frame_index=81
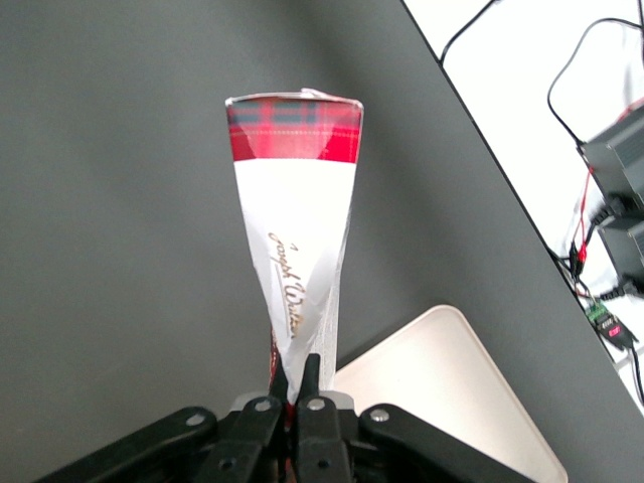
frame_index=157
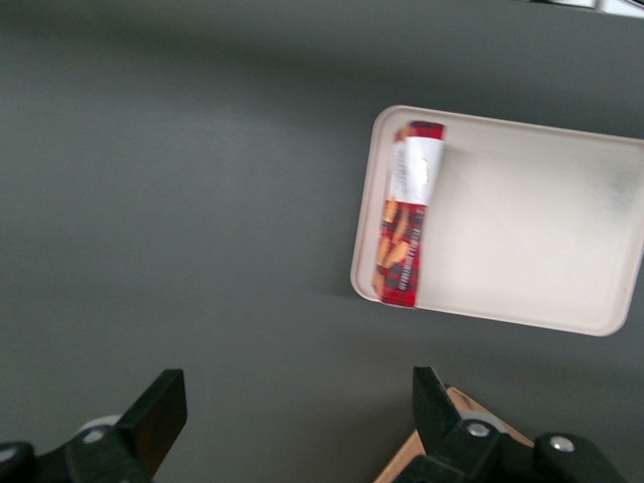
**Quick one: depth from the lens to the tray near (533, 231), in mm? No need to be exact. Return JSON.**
{"result_mm": 530}

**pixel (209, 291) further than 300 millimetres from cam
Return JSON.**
{"result": true}

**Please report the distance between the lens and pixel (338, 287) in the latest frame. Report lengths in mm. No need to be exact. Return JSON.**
{"result_mm": 554}

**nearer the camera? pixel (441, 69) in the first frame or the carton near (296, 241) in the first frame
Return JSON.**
{"result": "carton near (296, 241) in the first frame"}

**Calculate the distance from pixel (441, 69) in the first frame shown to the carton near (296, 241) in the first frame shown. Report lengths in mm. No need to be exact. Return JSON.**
{"result_mm": 493}

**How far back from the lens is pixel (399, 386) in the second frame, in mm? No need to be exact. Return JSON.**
{"result_mm": 566}

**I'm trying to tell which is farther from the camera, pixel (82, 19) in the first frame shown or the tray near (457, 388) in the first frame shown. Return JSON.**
{"result": "tray near (457, 388) in the first frame shown"}

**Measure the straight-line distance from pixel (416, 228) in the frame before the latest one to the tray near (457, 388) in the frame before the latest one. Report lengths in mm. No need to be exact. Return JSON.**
{"result_mm": 249}

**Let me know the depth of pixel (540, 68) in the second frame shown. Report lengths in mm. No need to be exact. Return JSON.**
{"result_mm": 505}

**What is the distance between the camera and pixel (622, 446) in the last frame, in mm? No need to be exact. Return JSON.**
{"result_mm": 557}

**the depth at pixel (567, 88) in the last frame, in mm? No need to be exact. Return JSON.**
{"result_mm": 506}

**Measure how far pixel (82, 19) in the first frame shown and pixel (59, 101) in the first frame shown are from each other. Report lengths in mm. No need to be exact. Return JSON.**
{"result_mm": 105}

